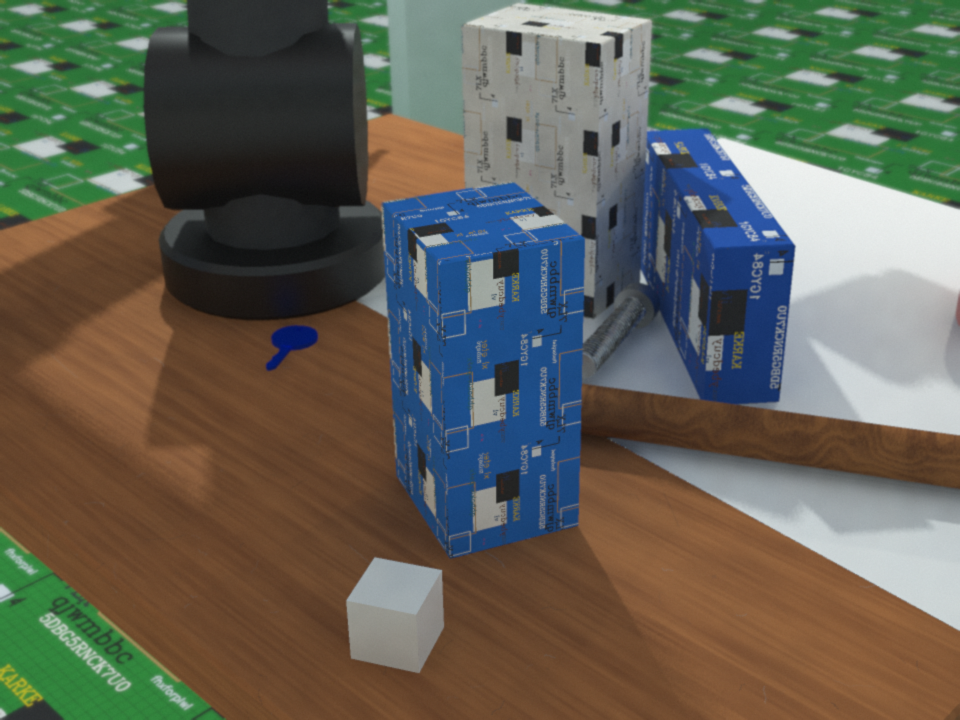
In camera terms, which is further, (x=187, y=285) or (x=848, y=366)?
(x=187, y=285)

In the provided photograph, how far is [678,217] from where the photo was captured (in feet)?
2.340

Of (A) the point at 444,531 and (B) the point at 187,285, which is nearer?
(A) the point at 444,531

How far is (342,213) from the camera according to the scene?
2.735ft

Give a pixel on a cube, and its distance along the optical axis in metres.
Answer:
(395, 614), 0.491 metres

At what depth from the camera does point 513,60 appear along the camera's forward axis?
726mm

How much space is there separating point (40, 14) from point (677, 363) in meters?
4.445

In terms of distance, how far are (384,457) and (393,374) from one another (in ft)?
0.206

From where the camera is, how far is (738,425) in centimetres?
61.9

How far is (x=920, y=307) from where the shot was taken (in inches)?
30.63

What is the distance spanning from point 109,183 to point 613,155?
2549 mm

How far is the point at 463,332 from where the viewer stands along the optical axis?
1.695 feet

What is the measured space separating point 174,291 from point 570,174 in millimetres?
254

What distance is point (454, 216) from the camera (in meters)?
0.541

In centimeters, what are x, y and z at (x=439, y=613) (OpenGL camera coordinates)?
(-1.6, -10.1, -51.7)

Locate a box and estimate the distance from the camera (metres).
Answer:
(485, 363), 0.527 metres

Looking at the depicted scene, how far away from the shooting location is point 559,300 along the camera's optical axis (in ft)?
1.731

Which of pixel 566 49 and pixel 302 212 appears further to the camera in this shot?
pixel 302 212

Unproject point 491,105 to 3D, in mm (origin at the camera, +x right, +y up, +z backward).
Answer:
(7, 147, -746)
